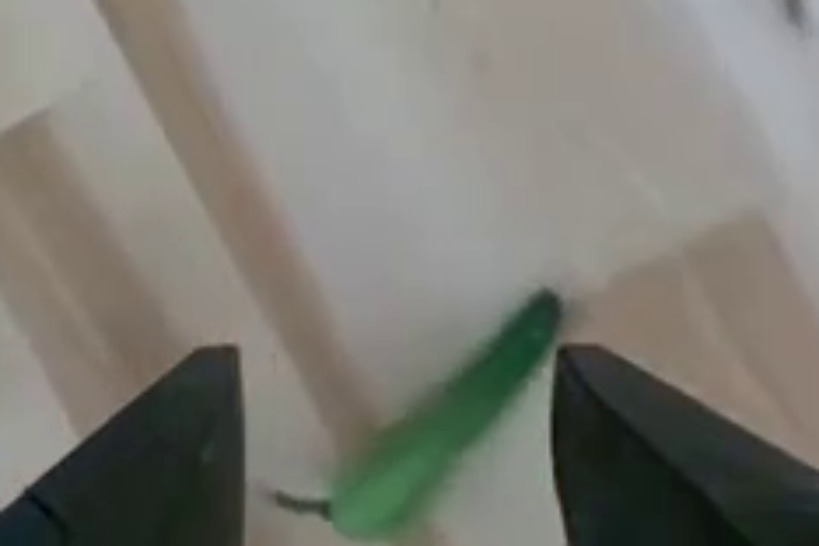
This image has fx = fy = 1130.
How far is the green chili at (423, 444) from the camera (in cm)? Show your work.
Actual span: about 4.9 cm
Endpoints: (323, 520), (553, 348)
Apparent span = sqrt((553 - 323)^2 + (520 - 348)^2) = 287 px
Depth = focal length * actual span / apparent span = 1130 * 4.9 / 287 = 19.3 cm
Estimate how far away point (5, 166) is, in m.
0.208
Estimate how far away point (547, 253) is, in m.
0.184
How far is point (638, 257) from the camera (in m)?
0.180
